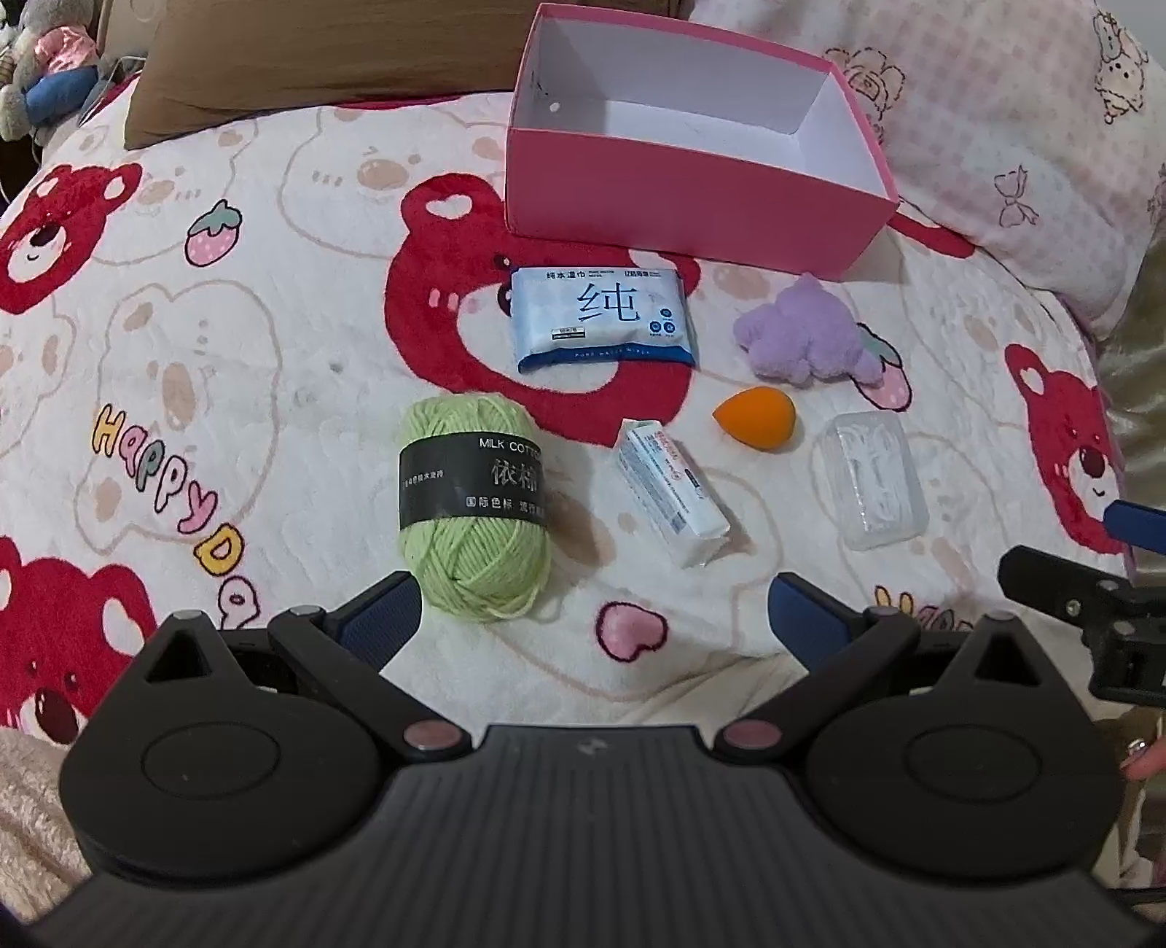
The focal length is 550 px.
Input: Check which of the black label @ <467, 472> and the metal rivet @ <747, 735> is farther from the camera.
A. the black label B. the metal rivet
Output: A
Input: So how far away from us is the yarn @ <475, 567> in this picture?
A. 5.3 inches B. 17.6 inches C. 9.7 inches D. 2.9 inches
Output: C
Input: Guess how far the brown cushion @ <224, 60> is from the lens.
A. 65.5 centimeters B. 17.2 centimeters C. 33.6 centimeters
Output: C
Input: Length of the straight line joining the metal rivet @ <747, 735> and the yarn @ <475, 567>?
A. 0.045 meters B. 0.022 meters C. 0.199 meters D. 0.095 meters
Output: C
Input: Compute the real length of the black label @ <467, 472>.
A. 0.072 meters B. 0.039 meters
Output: A
